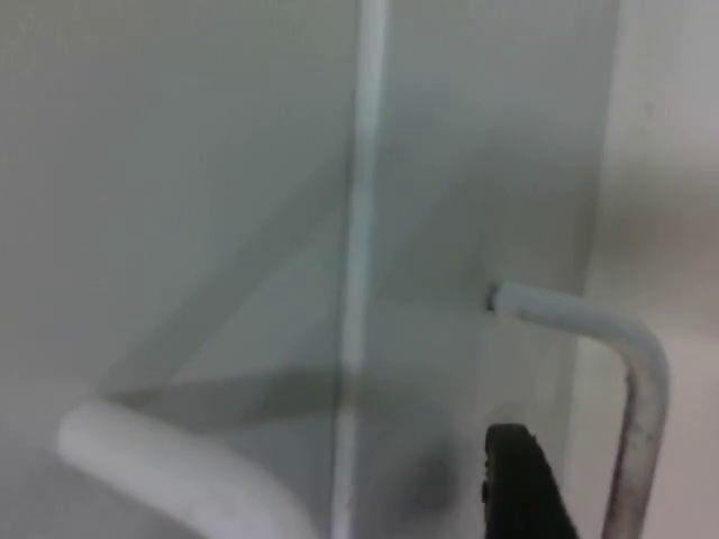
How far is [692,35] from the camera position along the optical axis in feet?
0.45

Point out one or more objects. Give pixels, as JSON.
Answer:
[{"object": "drawer handle", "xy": [645, 387]}]

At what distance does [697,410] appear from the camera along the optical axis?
5.71 inches

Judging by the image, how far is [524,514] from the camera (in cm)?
8.6

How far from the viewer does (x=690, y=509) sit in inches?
5.89
